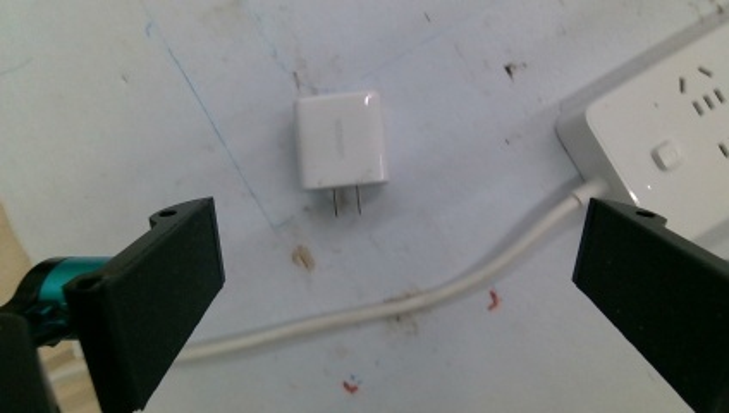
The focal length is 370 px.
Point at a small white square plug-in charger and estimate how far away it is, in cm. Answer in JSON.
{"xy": [341, 140], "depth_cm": 19.2}
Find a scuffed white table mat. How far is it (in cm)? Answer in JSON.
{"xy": [121, 104], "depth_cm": 22.0}
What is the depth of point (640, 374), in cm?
21.0
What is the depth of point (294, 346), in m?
0.21
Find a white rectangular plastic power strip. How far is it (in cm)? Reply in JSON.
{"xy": [662, 140], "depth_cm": 18.9}
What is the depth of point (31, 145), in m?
0.22
